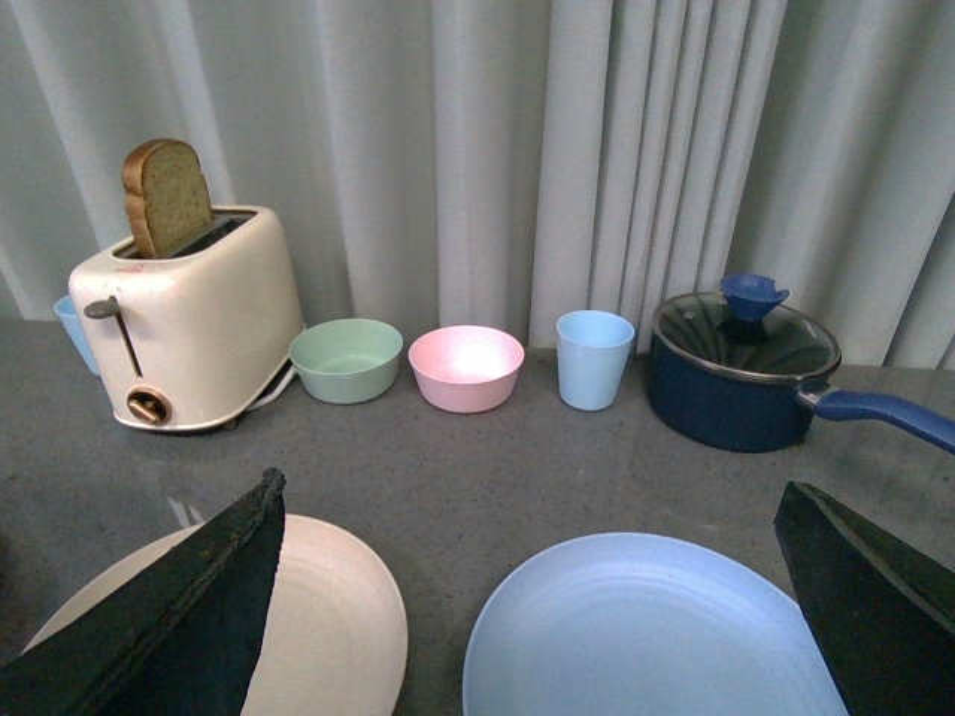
From fingertips to the light blue plate at (621,622), what's the distance, in millimetres? Format: JSON
Answer:
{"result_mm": 332}
From fingertips to the cream plate at (333,657), what's the distance, in millimetres? Format: JSON
Answer:
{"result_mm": 315}
